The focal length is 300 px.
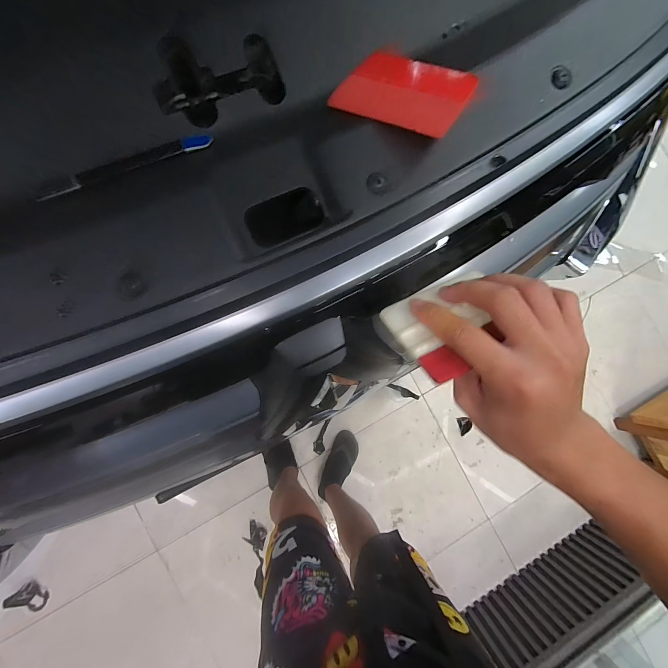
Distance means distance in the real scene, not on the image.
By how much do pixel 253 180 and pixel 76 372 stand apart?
0.192 meters

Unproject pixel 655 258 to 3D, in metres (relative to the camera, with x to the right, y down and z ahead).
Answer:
(1.576, -0.370, 1.453)

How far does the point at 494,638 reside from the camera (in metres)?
1.086

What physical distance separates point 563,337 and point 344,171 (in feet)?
0.650

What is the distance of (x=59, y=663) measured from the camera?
3.716 ft

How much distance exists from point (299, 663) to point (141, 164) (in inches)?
24.36

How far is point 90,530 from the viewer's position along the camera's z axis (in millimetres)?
1087

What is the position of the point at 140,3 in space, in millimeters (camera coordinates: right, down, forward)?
(-270, -462, 414)

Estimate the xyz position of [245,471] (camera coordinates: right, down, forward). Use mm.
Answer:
(-342, 531, 1147)

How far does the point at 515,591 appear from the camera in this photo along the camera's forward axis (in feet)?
3.886

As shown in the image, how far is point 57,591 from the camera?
1.104 meters

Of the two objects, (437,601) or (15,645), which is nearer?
(437,601)

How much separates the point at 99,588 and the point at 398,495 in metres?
1.214

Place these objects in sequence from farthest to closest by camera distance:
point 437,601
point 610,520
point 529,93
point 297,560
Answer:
1. point 297,560
2. point 437,601
3. point 529,93
4. point 610,520

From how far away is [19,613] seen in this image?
107.9 cm

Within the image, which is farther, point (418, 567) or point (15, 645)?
point (15, 645)

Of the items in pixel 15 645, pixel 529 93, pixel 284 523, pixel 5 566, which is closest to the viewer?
pixel 529 93

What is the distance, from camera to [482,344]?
187mm

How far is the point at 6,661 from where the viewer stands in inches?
43.07

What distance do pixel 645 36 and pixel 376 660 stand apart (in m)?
0.759

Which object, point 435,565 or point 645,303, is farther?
point 645,303

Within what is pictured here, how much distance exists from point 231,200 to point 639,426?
1.787 meters

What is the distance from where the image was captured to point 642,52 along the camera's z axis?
0.279 metres
